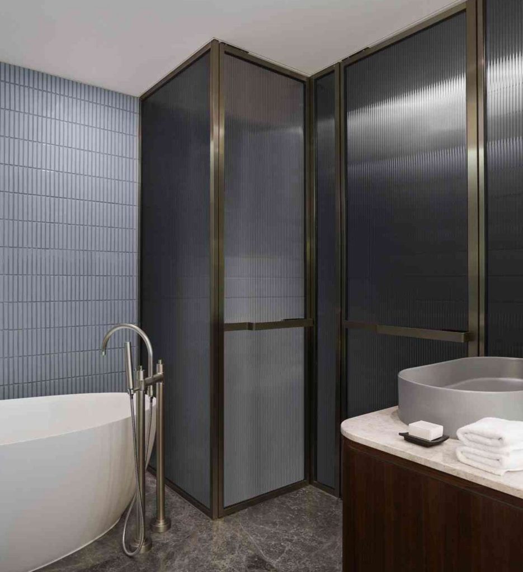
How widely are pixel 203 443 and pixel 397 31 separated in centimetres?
240

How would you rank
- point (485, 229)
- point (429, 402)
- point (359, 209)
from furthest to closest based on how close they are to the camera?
point (359, 209), point (485, 229), point (429, 402)

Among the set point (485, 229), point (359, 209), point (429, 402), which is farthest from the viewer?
point (359, 209)

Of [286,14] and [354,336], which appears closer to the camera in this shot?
[286,14]

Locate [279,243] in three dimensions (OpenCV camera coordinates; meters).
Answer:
(0.11, -0.25, 2.80)

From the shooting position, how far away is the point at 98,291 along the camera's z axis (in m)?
3.10

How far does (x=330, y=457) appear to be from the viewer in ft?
9.19

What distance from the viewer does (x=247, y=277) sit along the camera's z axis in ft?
8.80

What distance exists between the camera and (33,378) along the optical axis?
286 cm

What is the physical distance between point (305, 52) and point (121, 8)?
1.00 metres

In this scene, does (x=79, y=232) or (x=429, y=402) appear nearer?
(x=429, y=402)

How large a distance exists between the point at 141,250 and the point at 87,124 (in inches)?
34.7

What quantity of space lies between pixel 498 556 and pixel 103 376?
8.37ft

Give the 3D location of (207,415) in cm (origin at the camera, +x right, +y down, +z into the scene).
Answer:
(-30, 72, 260)

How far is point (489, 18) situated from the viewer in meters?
2.02

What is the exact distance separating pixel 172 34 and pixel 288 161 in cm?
93

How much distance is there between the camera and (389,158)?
2436 mm

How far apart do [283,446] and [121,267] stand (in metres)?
1.58

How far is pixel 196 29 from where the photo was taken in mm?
2383

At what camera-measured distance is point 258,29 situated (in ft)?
7.82

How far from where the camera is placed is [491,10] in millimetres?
2014

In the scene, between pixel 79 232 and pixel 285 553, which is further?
pixel 79 232

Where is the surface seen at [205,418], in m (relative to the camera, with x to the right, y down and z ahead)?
(-0.31, 0.74, 2.62)
